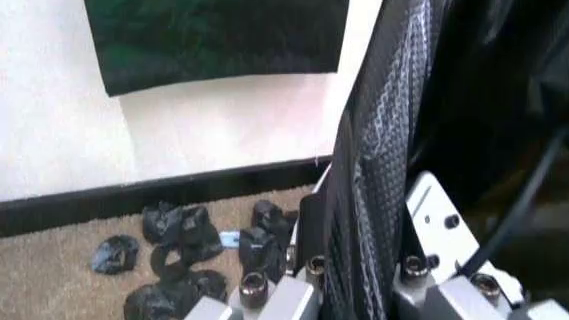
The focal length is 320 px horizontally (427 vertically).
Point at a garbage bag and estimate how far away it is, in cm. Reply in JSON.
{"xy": [178, 15], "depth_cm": 35.1}
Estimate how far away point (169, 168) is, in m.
0.52
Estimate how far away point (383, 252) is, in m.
0.09
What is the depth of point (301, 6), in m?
0.41
